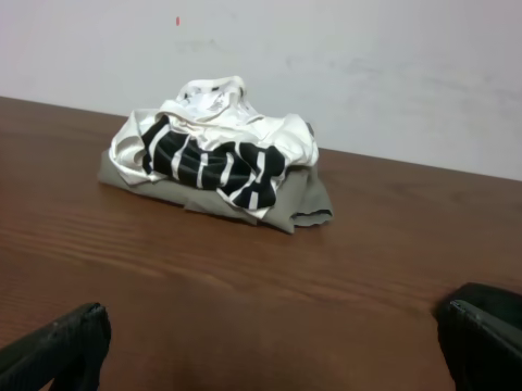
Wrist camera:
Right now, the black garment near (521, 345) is 2 in from the gripper tips.
